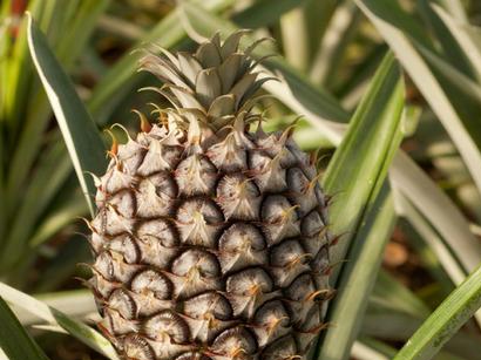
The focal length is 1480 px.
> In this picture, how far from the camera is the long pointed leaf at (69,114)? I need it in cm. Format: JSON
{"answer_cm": 93.4}
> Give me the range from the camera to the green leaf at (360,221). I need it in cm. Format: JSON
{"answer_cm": 95.0}
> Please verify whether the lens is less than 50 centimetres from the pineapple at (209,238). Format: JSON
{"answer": false}
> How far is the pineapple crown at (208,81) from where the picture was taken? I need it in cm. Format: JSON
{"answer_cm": 82.6}
